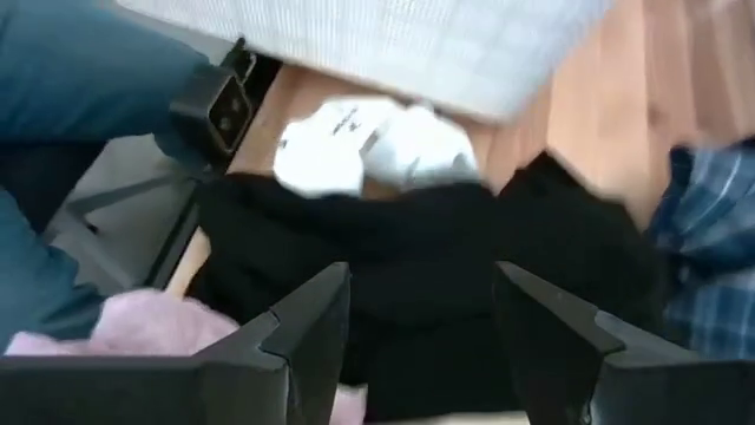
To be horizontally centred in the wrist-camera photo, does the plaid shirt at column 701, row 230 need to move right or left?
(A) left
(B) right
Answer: (A)
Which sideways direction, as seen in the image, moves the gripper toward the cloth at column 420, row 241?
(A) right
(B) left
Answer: (A)
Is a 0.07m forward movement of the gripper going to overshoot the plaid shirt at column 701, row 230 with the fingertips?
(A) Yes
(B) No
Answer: (B)
